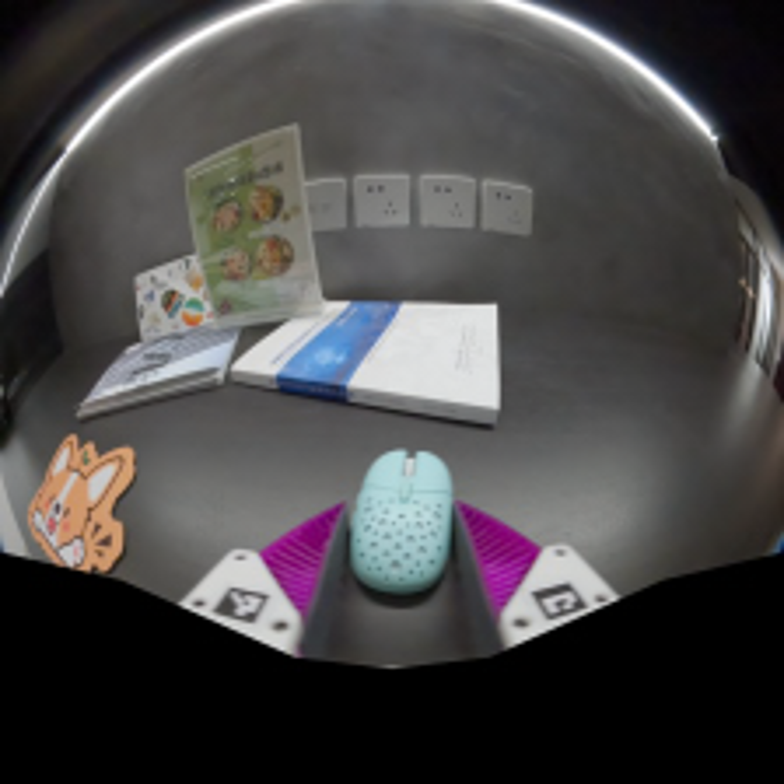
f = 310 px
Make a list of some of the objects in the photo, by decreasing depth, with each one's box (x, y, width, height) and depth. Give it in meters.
white patterned card: [136, 256, 78, 87]; 0.461 m
white wall socket: [354, 175, 56, 53]; 0.413 m
white wall socket: [304, 178, 42, 53]; 0.412 m
white wall socket: [420, 175, 56, 53]; 0.409 m
white wall socket: [483, 182, 49, 52]; 0.402 m
gray booklet: [77, 329, 161, 91]; 0.365 m
white box with blue band: [231, 301, 269, 123]; 0.332 m

